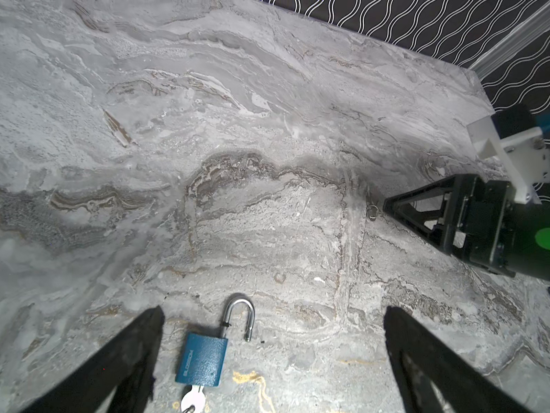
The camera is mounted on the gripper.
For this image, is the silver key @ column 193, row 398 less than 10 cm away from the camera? No
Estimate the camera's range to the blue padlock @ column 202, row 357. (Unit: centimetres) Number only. 21.0
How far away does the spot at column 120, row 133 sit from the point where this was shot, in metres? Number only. 0.257
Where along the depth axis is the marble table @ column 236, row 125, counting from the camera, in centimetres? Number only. 31.1
